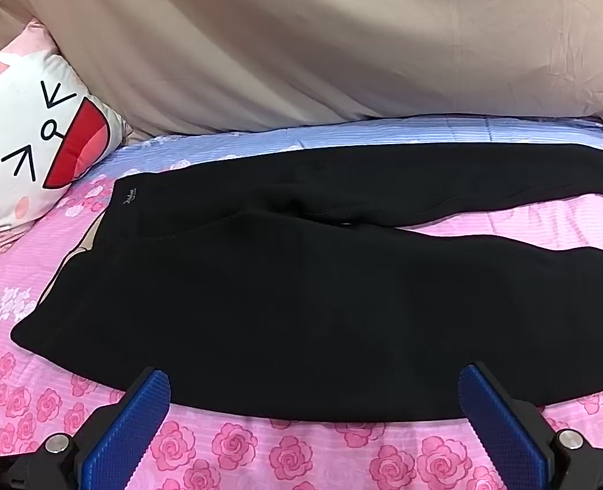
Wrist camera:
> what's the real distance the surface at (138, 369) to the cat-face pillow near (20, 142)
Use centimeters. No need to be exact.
Somewhere around 48 cm.
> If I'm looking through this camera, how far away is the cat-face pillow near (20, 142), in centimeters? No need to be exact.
About 45 cm from the camera.
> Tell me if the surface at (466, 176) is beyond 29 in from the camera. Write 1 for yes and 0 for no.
0
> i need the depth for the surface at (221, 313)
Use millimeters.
About 297 mm from the camera.
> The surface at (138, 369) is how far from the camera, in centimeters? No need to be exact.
Somewhere near 26 cm.
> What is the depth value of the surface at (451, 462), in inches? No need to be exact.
7 in from the camera.
